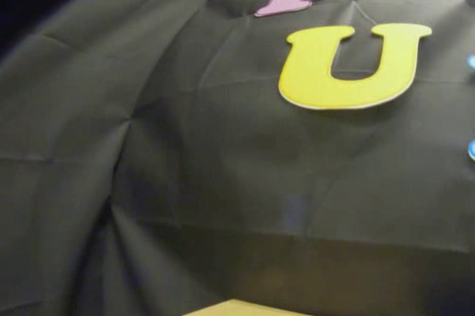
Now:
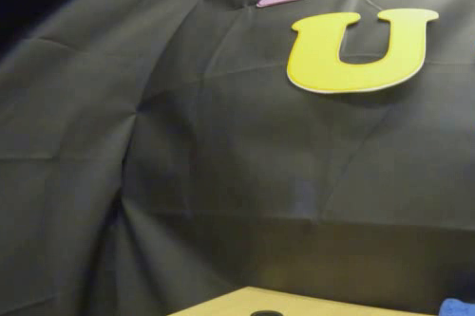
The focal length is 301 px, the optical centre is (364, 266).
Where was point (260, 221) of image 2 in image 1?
[246, 235]
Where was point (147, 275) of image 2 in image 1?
[134, 284]
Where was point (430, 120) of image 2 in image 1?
[417, 139]
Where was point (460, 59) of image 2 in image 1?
[450, 77]
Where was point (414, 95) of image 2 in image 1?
[403, 112]
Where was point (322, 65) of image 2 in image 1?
[313, 80]
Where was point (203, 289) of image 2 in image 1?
[188, 300]
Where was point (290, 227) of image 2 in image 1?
[275, 241]
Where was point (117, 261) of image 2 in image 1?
[104, 268]
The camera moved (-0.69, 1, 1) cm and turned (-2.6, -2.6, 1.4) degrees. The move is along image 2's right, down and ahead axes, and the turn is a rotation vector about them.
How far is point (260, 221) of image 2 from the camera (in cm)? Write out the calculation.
Match in image 1: (246, 235)
Lens distortion: too large to triangulate
Depth ≈ 61.7 cm
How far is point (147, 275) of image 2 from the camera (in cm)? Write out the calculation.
Match in image 1: (134, 284)
Lens distortion: too large to triangulate
Depth ≈ 63.8 cm
